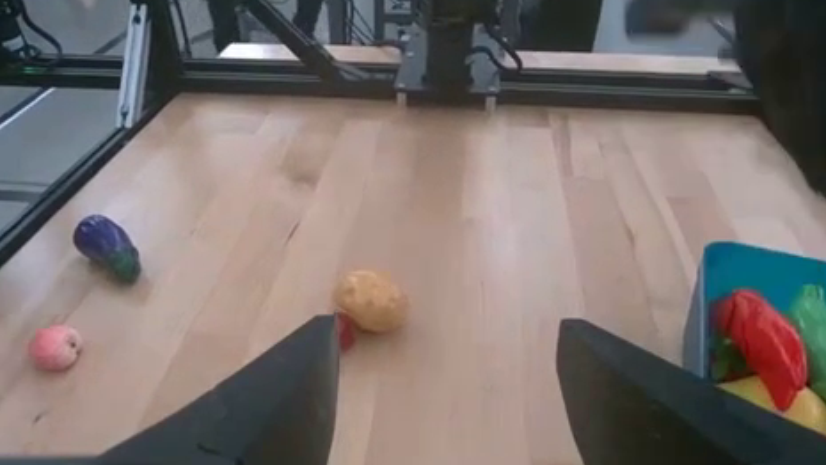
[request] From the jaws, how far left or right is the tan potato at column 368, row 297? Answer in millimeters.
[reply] left: 25
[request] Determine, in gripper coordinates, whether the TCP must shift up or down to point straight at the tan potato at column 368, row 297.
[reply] down
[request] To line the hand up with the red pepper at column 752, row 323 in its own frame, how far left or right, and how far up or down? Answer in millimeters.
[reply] right: 192; down: 89
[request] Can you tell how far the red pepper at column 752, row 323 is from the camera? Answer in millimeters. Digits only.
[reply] 318
